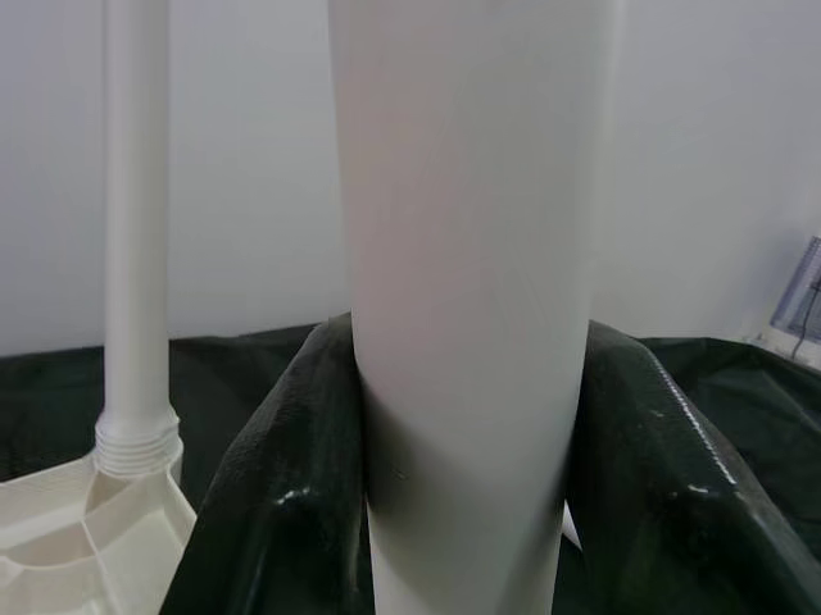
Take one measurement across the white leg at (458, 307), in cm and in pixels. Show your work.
True size ≈ 3.0 cm
Opposite edges: (353, 307), (586, 307)
Apparent size = 586 − 353 = 233 px
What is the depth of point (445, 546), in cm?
7.5
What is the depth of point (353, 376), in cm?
7.2
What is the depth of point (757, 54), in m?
0.809
